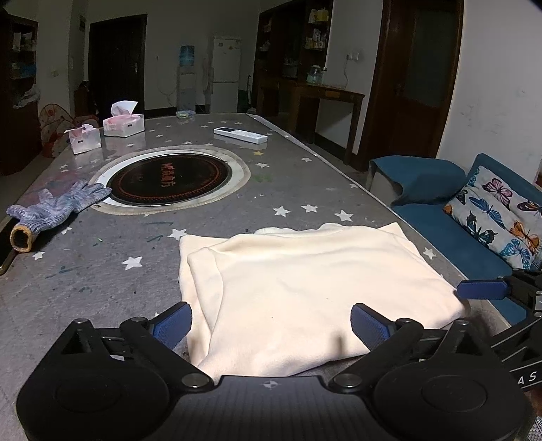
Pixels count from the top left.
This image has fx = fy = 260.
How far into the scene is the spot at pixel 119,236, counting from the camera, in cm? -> 28.7 centimetres
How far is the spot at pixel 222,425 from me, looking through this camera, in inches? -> 1.6 inches
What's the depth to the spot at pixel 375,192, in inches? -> 49.3 inches
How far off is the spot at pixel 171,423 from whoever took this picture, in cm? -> 4.0 centimetres
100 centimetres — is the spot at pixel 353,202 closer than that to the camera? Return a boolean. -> True
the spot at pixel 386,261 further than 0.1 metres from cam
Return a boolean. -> True
